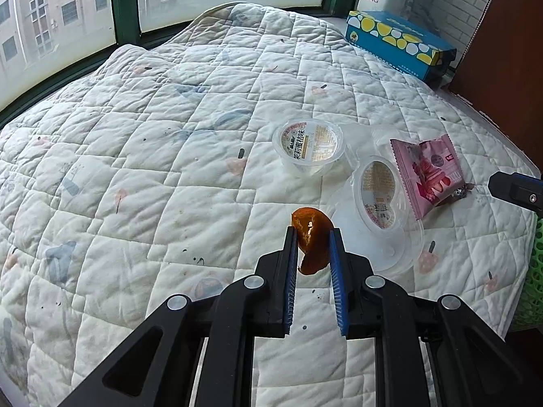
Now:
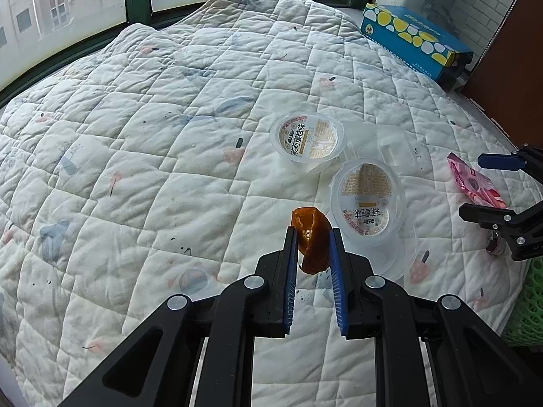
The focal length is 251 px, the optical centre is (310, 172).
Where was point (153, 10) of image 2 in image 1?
[142, 30]
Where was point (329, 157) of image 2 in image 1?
[331, 159]
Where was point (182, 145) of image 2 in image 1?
[184, 159]
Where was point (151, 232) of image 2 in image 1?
[161, 246]
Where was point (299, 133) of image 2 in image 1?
[299, 139]
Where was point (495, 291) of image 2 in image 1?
[503, 273]
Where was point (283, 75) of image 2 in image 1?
[276, 86]
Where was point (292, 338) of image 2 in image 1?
[311, 336]
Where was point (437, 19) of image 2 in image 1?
[417, 20]
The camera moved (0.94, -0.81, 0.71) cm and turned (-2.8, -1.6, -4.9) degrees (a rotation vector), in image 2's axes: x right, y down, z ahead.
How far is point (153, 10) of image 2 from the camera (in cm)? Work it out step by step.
Same point in image 1: (142, 30)
Lens distortion: too large to triangulate
Depth by eye: about 37.4 cm
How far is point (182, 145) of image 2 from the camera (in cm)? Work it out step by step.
Same point in image 1: (184, 159)
Lens distortion: too large to triangulate
Depth by eye: about 23.1 cm
